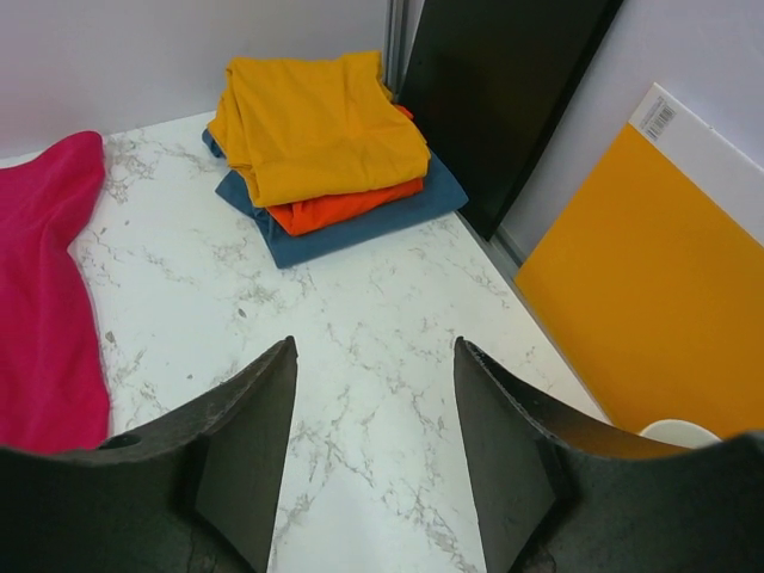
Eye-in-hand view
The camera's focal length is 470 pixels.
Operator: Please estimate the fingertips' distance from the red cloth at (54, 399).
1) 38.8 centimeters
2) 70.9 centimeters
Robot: 1
